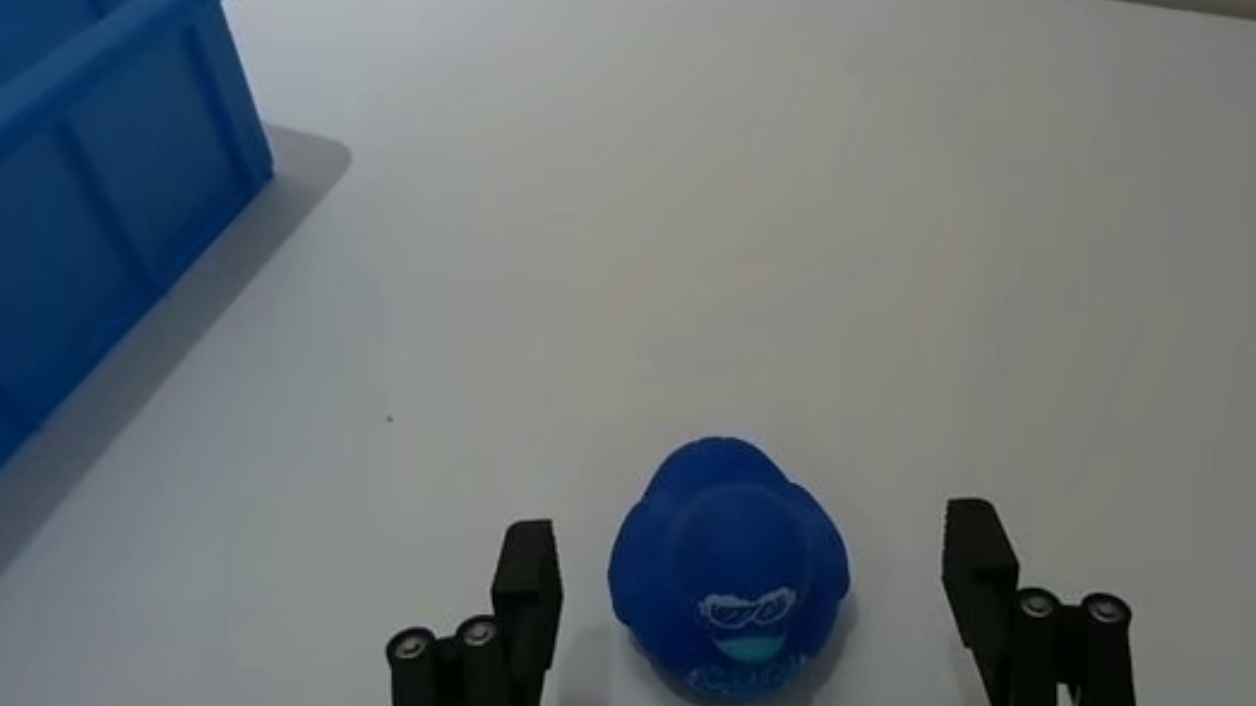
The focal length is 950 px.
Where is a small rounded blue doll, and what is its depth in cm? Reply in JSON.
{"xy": [731, 570], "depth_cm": 15.8}
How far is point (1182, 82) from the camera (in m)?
0.356
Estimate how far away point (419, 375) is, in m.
0.239
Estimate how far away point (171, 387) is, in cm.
23.3
